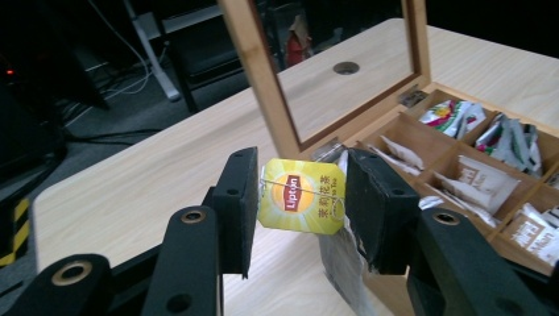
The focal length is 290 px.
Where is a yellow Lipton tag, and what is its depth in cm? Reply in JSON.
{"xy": [303, 184], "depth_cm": 10.8}
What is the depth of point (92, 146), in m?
1.547
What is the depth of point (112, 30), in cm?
187.1
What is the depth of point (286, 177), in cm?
10.9
